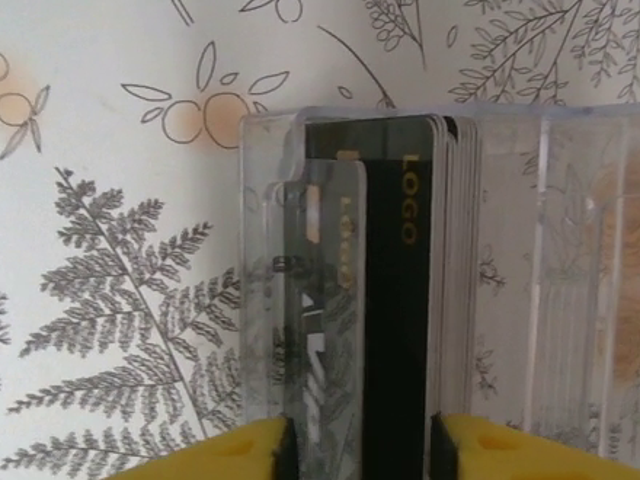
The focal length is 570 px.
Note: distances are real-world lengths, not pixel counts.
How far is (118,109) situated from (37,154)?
0.02 m

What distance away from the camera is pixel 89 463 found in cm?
13.4

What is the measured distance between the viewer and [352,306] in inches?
3.97

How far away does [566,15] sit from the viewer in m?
0.16

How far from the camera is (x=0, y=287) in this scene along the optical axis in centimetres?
12.3

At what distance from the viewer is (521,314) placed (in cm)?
16.6

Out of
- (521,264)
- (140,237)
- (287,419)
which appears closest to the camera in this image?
(287,419)

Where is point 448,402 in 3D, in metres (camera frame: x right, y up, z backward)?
(0.022, -0.027, -0.095)

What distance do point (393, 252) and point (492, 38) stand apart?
0.283 ft

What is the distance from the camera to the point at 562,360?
17.4 cm

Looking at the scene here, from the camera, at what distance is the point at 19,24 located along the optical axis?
0.12 m

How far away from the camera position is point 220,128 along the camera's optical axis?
132mm

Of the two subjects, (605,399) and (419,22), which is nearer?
(419,22)

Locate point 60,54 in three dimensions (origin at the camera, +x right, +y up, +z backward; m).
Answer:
(-0.054, 0.039, -0.120)

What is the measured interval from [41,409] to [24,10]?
0.09m

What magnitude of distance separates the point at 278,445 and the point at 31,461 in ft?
0.26

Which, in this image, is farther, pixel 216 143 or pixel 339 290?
pixel 216 143

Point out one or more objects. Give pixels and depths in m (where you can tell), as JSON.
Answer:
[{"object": "clear plastic card holder", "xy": [588, 314]}, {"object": "credit cards", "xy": [399, 358], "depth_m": 0.095}]
